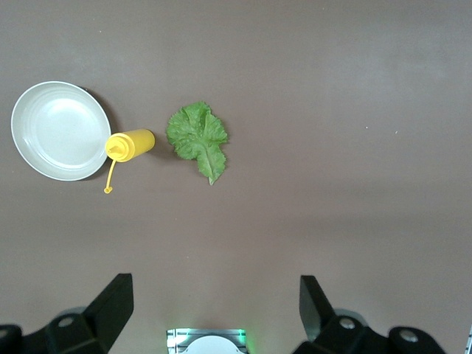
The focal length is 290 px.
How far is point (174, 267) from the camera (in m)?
0.666
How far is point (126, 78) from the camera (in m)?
0.571
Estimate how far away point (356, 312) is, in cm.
69.7
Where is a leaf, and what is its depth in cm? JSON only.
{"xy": [195, 132], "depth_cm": 58.1}
